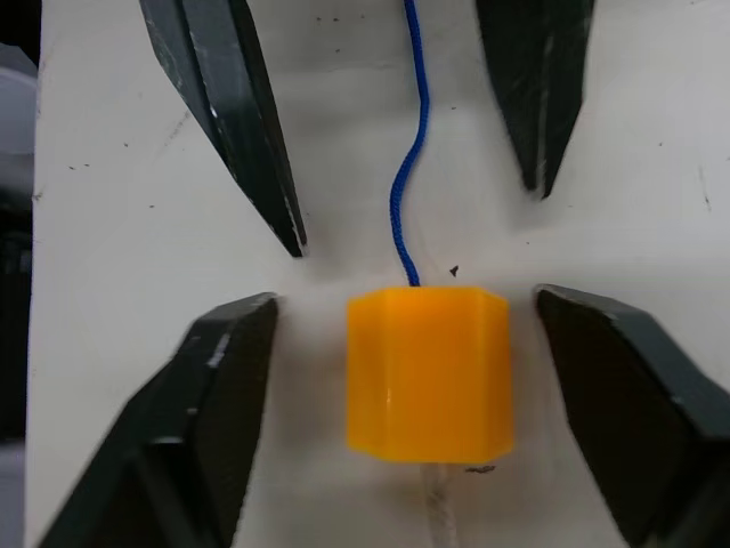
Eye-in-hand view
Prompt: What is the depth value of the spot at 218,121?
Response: 3.0 in

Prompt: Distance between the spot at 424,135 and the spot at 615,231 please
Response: 2.0 in

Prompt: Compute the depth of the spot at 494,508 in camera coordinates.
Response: 3.5 in

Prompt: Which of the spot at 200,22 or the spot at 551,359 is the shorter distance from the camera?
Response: the spot at 200,22

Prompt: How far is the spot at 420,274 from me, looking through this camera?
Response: 4.1 in

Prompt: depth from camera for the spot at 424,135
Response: 4.4 in

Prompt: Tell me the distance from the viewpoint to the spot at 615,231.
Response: 4.0 in

